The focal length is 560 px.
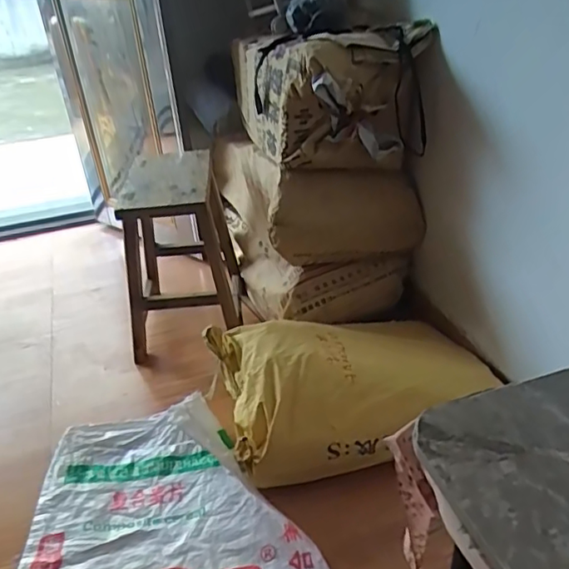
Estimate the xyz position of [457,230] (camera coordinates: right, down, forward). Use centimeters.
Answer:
(50.0, -15.8, 163.1)

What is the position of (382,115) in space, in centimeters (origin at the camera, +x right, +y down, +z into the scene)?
(26.1, -45.2, 150.5)

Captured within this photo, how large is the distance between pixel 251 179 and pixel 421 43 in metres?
0.693

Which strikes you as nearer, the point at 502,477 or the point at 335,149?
the point at 502,477

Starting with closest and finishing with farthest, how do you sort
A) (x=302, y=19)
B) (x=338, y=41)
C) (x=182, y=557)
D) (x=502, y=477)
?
(x=502, y=477) → (x=182, y=557) → (x=338, y=41) → (x=302, y=19)

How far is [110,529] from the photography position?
1249mm

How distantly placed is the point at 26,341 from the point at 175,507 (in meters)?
0.998

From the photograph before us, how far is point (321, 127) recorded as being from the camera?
4.850 ft

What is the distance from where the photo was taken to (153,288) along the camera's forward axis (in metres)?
2.037

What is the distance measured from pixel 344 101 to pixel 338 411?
0.765 meters

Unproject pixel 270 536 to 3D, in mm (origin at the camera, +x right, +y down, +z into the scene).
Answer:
(-29, 535, 1197)

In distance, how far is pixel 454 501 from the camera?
0.357 meters

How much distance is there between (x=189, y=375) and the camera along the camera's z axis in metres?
1.643

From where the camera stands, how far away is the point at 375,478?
4.139 feet

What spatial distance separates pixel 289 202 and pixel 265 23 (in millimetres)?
718

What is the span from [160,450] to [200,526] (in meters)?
0.255

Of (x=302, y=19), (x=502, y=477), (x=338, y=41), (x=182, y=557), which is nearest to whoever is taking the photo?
(x=502, y=477)

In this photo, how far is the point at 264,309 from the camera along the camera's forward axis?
1.859 m

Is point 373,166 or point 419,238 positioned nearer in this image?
point 373,166

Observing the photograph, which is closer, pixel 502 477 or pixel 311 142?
pixel 502 477

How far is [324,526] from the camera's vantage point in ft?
3.982

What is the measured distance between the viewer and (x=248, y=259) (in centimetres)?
194.9

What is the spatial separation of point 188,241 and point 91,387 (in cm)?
71.4
